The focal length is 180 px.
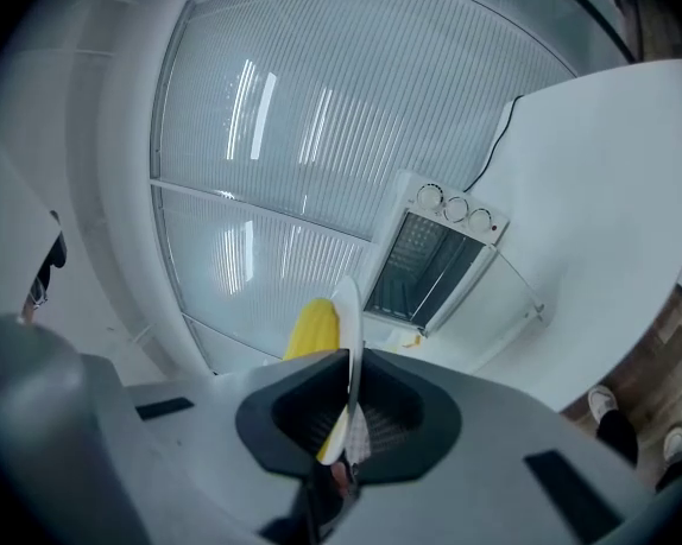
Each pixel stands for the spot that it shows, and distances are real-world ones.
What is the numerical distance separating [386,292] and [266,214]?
578mm

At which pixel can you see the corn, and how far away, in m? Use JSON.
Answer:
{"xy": [313, 328], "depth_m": 0.141}

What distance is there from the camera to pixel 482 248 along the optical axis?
356 mm

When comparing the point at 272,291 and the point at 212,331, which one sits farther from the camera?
the point at 212,331

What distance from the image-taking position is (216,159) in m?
0.62

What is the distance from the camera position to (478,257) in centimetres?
37.1

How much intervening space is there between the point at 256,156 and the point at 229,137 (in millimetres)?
160

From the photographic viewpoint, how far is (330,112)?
0.47 metres

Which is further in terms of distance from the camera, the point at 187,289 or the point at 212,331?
the point at 212,331

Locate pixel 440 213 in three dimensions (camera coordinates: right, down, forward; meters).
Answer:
(0.203, -0.120, 0.324)

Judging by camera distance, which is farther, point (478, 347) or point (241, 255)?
point (241, 255)

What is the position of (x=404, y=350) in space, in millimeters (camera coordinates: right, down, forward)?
(258, 327, 687)

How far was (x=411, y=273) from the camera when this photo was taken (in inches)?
27.62

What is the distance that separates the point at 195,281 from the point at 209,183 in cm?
70.9

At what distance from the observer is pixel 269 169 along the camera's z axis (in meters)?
0.61

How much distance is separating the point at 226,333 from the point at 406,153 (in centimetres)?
163.1

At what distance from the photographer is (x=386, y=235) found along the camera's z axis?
376 mm

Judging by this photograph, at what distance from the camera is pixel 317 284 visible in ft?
2.81

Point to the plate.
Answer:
(347, 338)
